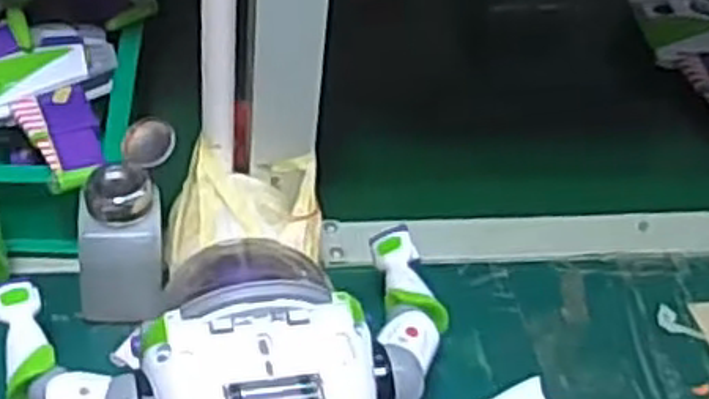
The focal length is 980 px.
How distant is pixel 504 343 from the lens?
65.8cm

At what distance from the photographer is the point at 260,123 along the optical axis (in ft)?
1.952

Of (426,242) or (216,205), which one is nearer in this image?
(216,205)

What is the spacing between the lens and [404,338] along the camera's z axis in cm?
55.8

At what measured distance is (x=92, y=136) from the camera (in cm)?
62.5

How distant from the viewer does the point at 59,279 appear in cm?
65.0

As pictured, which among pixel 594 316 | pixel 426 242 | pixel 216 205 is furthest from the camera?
pixel 426 242

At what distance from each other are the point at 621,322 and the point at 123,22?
1.333 ft

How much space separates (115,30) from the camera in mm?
713

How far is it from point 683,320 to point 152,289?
1.143 ft

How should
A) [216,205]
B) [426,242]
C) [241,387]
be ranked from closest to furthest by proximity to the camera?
[241,387], [216,205], [426,242]

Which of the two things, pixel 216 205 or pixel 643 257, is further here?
pixel 643 257

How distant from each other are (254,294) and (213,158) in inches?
4.54

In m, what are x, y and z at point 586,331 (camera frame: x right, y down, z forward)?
(0.148, 0.085, 0.676)

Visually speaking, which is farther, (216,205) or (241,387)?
(216,205)

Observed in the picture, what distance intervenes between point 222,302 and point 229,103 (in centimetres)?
13.4

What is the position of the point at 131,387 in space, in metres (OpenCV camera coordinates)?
(-0.115, 0.097, 0.502)

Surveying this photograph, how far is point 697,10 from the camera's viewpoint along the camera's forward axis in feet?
3.062

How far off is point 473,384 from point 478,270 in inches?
3.60

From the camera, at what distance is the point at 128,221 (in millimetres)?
585

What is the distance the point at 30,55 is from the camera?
0.666 m

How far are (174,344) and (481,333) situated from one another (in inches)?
9.32

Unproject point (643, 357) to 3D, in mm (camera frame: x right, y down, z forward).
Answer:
(181, 99, 670)
